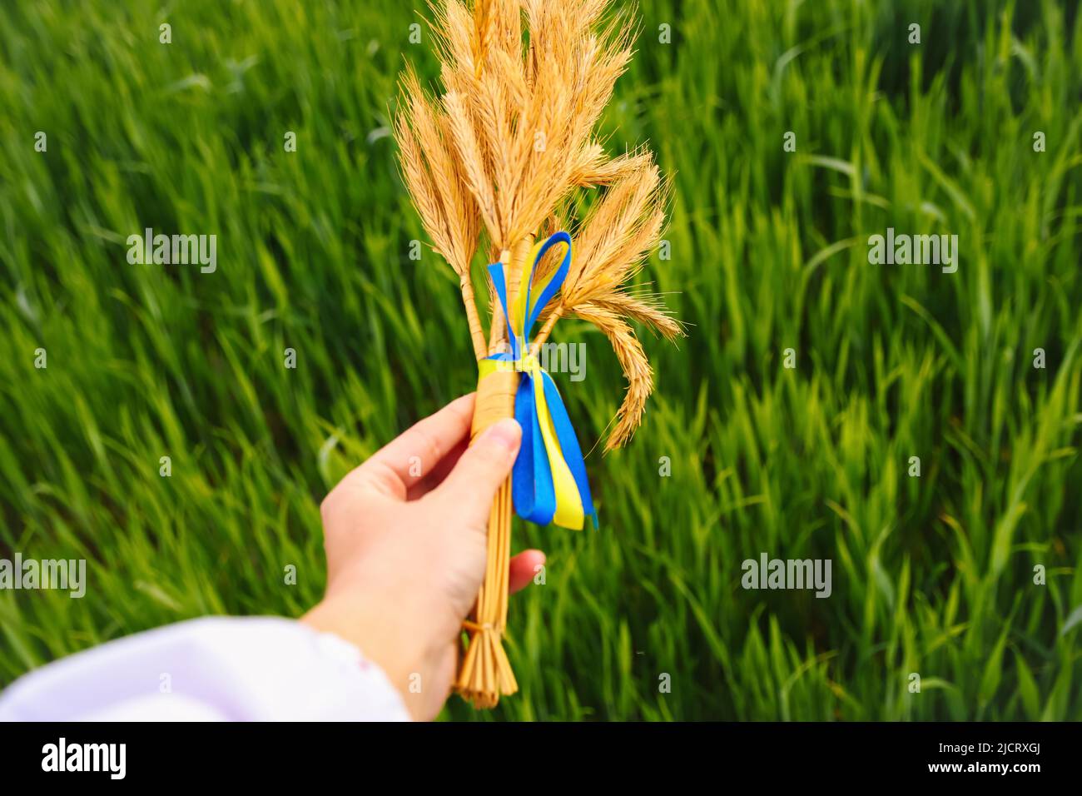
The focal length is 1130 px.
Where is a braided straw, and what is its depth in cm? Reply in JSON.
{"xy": [497, 571], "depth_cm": 60.1}
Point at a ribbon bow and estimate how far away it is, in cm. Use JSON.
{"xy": [542, 407], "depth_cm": 61.8}
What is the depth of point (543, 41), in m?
0.61
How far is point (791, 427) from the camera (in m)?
0.79
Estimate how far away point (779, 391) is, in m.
0.77
